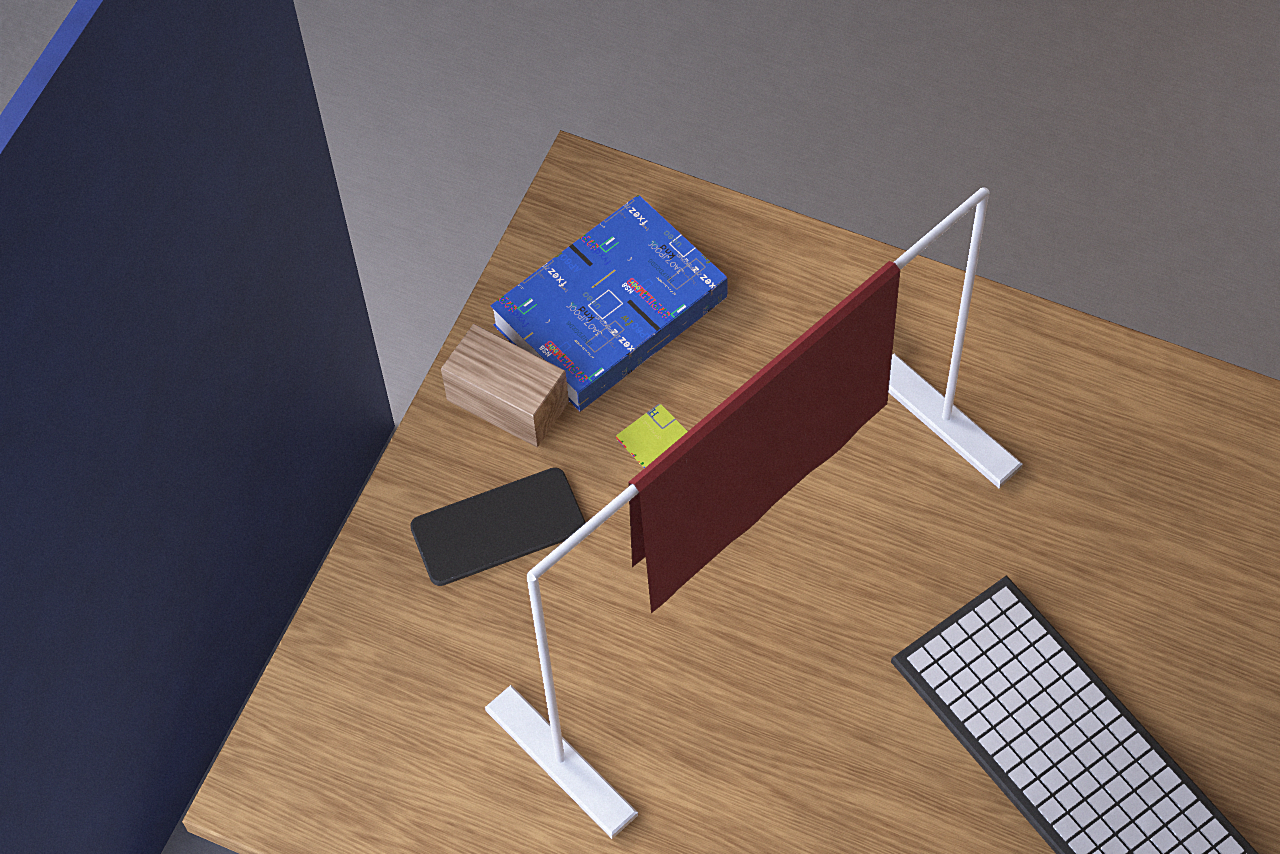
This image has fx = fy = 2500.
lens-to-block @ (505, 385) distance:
7.3 ft
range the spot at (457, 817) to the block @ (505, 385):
1.3 ft
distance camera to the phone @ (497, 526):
7.3 ft
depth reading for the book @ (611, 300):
7.6 ft
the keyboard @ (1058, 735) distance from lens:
6.9 ft
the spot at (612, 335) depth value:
7.5 ft
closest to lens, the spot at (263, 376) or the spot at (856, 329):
The spot at (856, 329)
